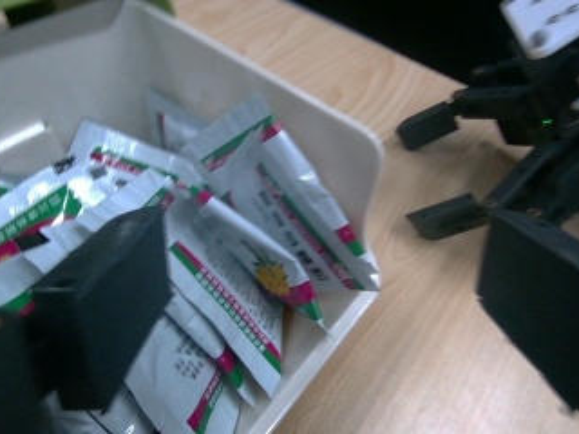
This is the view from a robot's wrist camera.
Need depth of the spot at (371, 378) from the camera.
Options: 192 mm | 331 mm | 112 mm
192 mm
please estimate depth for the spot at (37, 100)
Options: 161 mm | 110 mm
161 mm
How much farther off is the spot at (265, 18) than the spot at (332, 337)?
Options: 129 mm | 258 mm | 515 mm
258 mm
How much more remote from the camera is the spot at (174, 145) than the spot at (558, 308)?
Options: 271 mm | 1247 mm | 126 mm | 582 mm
126 mm
